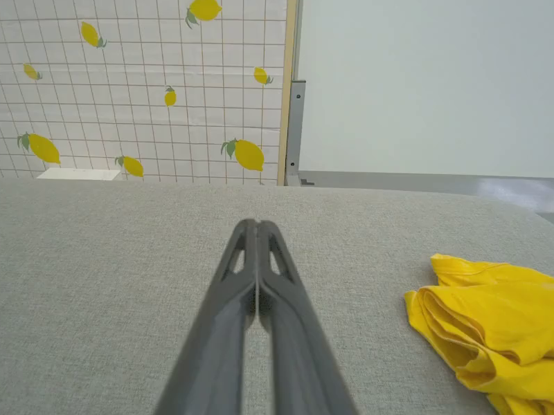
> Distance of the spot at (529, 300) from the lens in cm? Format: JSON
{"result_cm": 25.0}
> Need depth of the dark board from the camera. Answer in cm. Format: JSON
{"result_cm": null}
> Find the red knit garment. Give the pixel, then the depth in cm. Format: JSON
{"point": null, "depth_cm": null}
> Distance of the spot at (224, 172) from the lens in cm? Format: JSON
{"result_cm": 96.9}
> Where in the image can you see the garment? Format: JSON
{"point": [548, 337]}
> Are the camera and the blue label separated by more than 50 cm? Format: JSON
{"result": null}
